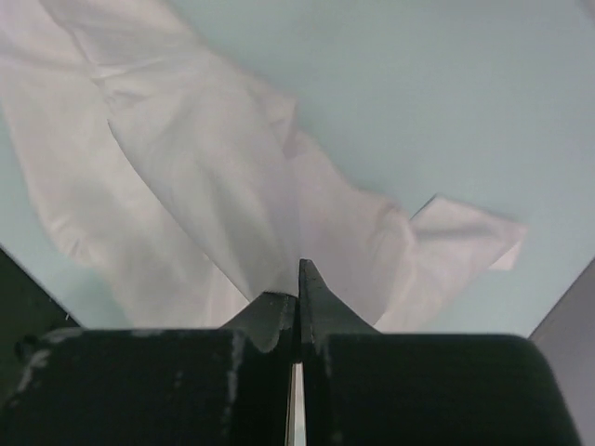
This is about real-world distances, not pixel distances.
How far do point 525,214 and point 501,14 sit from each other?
253 millimetres

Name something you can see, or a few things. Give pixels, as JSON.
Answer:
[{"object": "cloth", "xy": [232, 186]}]

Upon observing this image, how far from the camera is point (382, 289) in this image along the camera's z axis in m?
0.39

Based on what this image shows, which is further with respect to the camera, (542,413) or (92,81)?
(92,81)

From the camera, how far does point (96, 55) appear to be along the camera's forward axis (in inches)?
13.36

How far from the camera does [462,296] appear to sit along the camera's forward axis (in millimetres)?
414

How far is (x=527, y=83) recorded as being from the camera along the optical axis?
45.4 centimetres

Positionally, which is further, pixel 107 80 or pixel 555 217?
pixel 555 217

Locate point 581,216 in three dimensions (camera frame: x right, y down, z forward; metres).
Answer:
(0.358, -0.012, 0.459)

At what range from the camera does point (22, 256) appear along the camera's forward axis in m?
0.33

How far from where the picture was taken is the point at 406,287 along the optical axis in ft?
1.31

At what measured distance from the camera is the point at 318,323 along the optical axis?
8.2cm

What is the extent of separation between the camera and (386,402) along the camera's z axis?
31mm

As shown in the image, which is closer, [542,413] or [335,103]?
[542,413]

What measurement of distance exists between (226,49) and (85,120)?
6.09 inches

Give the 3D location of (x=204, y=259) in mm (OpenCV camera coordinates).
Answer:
(-93, 33, 351)

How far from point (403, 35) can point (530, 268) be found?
316 millimetres

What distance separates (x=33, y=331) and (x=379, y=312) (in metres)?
0.34
